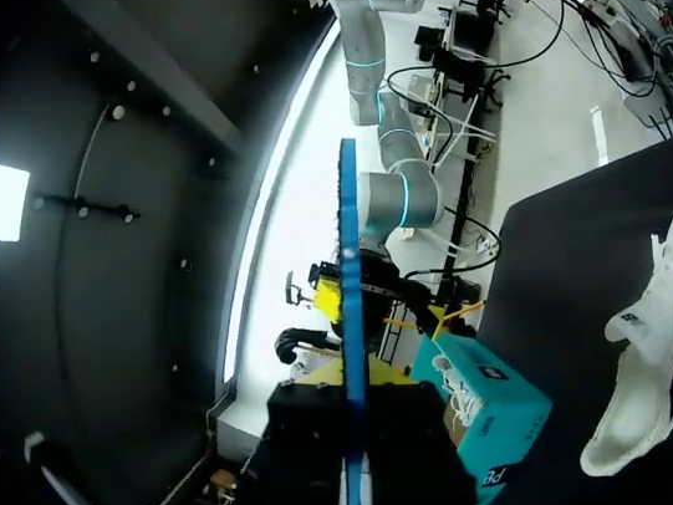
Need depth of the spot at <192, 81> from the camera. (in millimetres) 1745 millimetres.
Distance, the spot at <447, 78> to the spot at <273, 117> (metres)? 2.313 metres.
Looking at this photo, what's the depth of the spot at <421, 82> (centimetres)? 320.3 centimetres.
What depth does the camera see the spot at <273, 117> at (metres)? 3.143 metres.
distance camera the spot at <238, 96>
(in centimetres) 300.1 centimetres.
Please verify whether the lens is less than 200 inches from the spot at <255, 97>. Yes.
